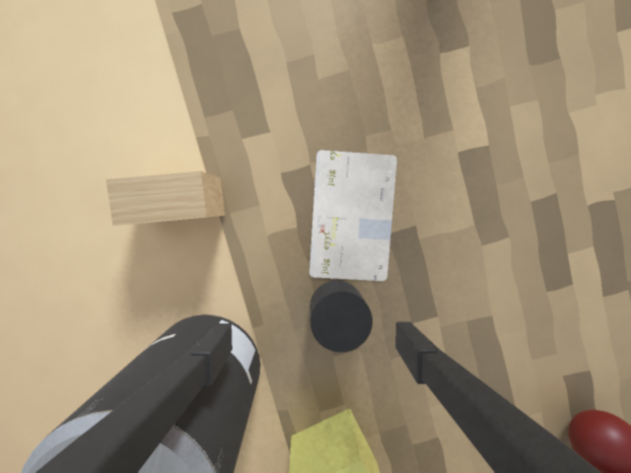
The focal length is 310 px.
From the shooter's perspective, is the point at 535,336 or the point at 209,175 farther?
the point at 535,336

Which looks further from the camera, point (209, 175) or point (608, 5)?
point (608, 5)

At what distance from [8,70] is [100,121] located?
63 millimetres

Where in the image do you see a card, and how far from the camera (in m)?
[352,215], 0.213 m

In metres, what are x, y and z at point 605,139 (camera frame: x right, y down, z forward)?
(0.199, -0.067, 0.215)

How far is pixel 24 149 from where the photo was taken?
20.4cm

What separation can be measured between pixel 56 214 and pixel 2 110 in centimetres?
7.2

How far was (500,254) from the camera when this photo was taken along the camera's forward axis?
22.0cm

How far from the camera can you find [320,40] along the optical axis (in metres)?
0.203

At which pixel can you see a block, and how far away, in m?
(165, 197), 0.170 m

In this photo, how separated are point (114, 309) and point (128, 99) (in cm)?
14.1

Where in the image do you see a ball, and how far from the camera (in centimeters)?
[601,440], 20.2 centimeters

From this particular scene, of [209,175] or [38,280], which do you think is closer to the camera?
[209,175]

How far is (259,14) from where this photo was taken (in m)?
0.200

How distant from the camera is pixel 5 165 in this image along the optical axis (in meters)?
0.204

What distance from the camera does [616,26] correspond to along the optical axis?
20.8cm

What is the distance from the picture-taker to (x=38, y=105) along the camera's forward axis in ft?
0.661

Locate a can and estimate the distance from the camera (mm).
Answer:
(200, 424), 122 mm

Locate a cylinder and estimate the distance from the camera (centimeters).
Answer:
(339, 316), 19.0 centimeters

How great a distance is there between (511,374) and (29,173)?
360 millimetres

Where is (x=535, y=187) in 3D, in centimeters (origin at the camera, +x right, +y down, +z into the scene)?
(15.2, -3.4, 21.6)

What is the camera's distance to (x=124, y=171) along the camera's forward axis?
0.207 m
